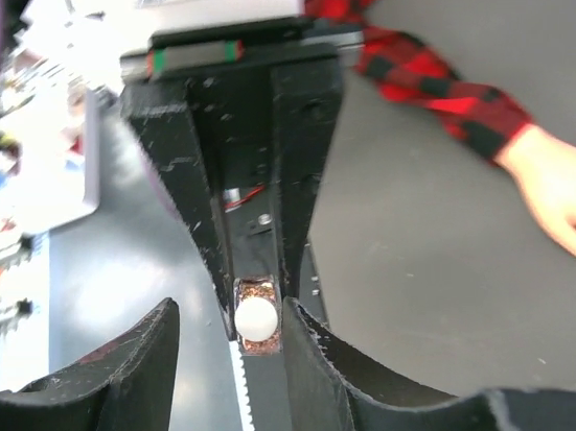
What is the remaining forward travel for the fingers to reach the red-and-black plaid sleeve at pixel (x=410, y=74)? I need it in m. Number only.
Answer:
0.373
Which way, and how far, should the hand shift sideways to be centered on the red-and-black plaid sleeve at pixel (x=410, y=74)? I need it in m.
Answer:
right: 0.198
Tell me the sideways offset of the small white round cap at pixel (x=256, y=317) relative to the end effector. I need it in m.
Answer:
right: 0.009
